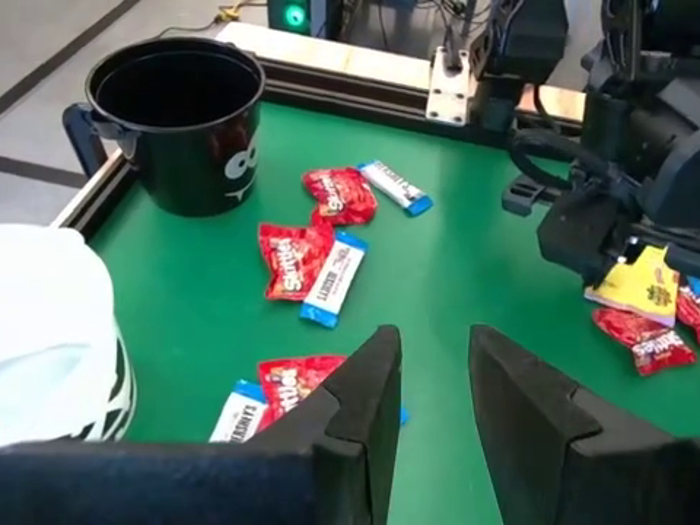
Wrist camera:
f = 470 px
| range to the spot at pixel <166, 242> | 18 inches. |
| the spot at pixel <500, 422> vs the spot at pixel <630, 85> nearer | The spot at pixel <500, 422>. |
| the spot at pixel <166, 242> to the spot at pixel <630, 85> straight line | 16 inches. |
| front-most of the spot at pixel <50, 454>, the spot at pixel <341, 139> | The spot at pixel <50, 454>. |
